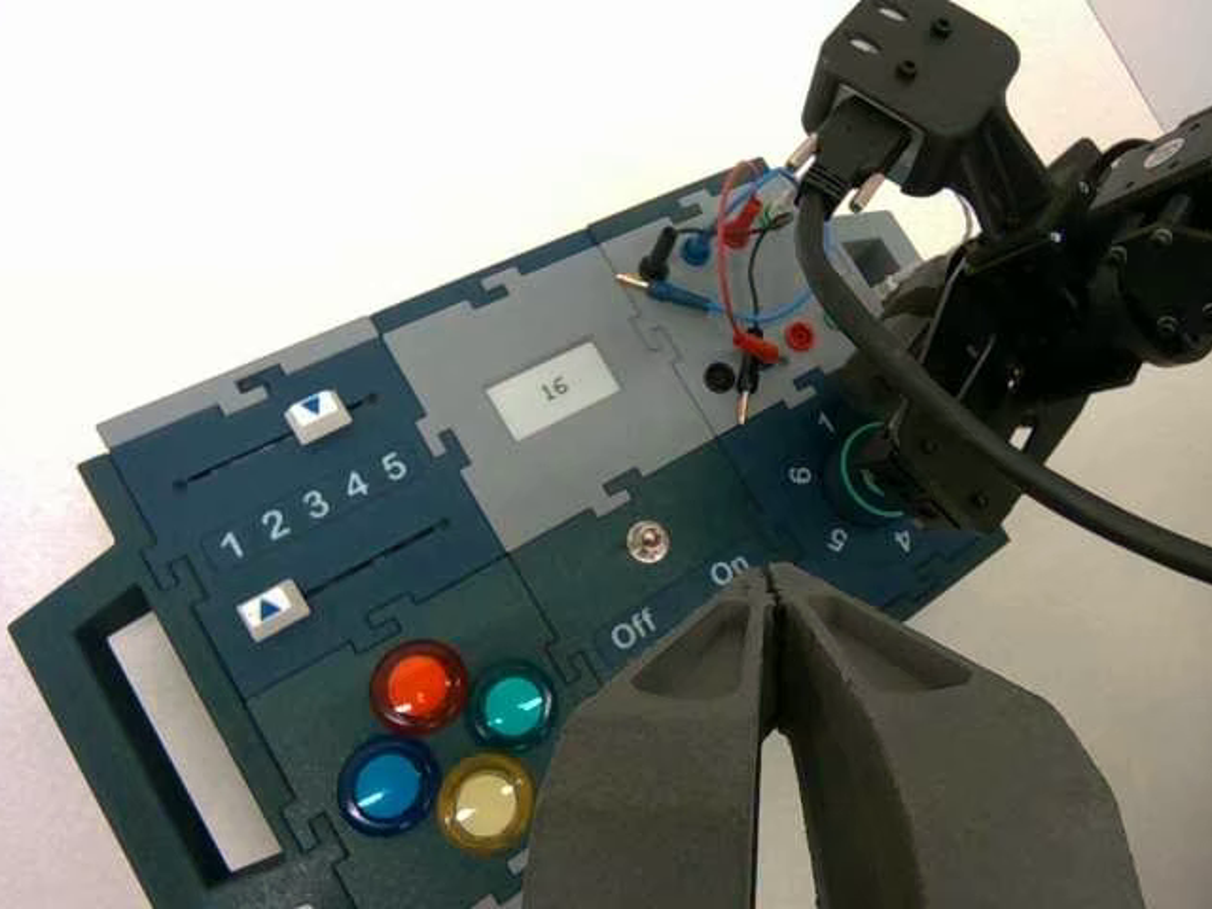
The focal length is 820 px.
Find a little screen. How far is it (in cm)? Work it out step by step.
Pixel: (552, 391)
Opposite edges: (500, 416), (605, 364)
Size in the image = sqrt((605 - 500)^2 + (416 - 364)^2) = 117 px
Real size: about 4.9 cm
Distance = focal length * real size / size in the image = 820 * 4.9 / 117 = 34.3 cm
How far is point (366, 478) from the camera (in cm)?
30.7
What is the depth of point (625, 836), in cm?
6.9
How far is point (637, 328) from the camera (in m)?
0.36
